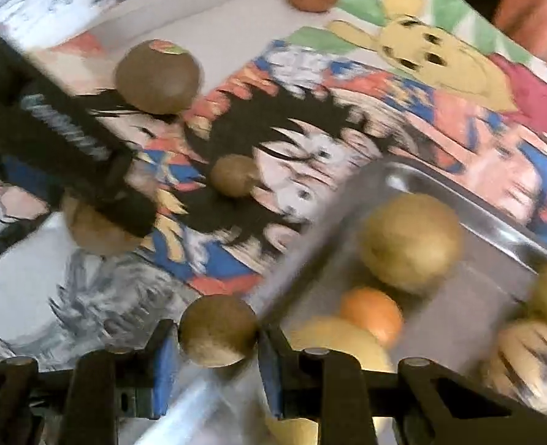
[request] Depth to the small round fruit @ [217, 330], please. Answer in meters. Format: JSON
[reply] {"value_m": 0.133}
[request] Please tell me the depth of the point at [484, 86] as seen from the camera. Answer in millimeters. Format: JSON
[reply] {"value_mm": 433}
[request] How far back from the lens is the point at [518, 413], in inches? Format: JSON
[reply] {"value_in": 2.6}
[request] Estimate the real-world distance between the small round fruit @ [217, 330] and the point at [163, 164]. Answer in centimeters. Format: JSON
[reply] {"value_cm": 17.6}
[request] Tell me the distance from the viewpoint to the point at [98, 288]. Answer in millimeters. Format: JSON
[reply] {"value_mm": 222}
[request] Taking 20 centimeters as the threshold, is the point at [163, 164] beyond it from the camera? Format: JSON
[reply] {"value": true}
